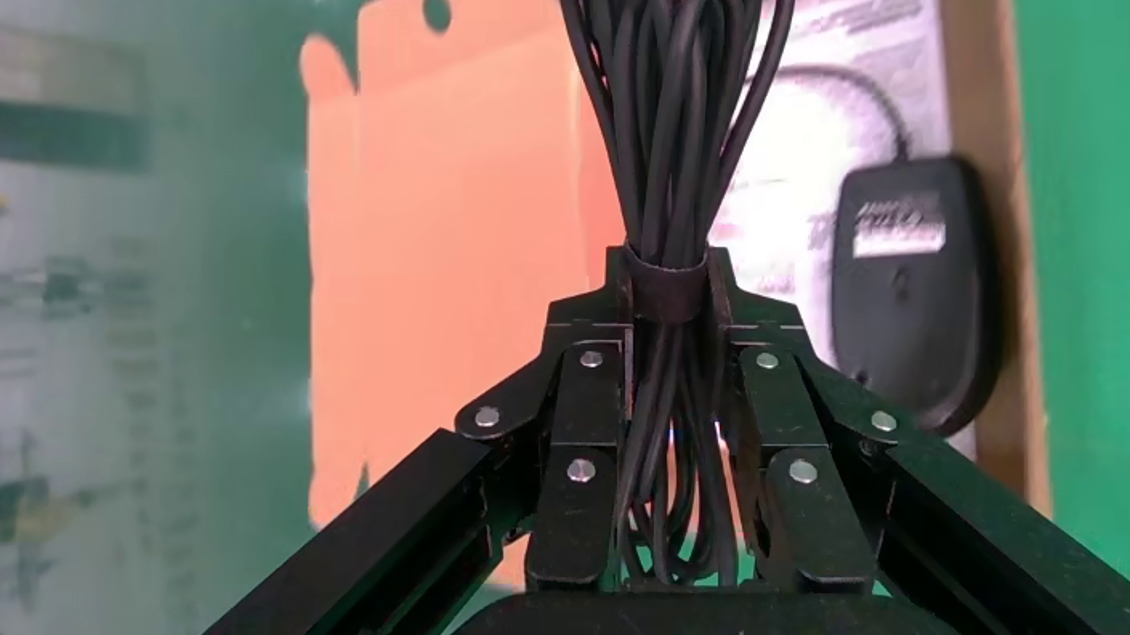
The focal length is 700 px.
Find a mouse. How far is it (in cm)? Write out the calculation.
Location: (911, 299)
Endpoints: (830, 299), (1000, 293)
Size in pixels = sqrt((1000 - 830)^2 + (299 - 293)^2) = 170 px
Real size: about 6.1 cm
Distance from the camera = focal length * real size / size in pixels = 700 * 6.1 / 170 = 25.1 cm
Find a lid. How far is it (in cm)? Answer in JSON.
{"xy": [428, 218], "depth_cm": 42.9}
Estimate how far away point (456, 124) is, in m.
0.415
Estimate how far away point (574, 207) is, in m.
0.362
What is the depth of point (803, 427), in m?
0.103
